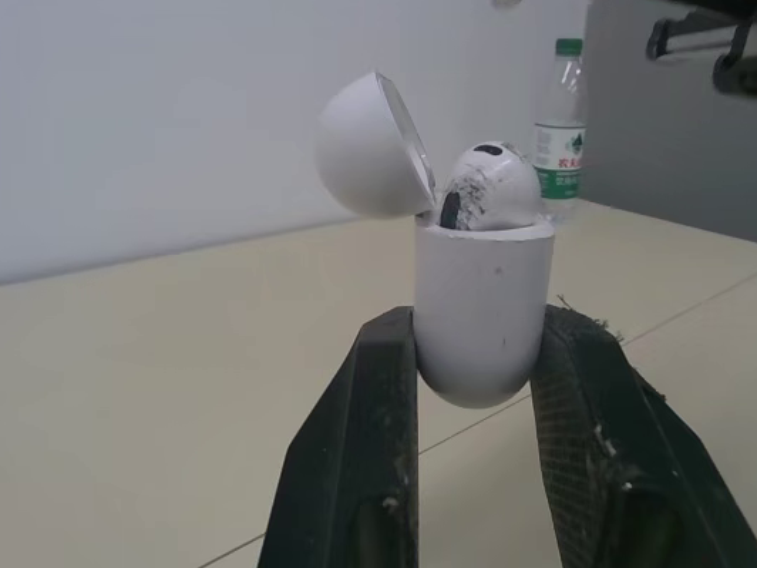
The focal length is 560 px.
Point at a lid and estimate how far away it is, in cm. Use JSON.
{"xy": [373, 162], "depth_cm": 7.7}
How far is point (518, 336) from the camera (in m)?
0.081
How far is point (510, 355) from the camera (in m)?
0.082
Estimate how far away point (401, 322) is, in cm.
8.7
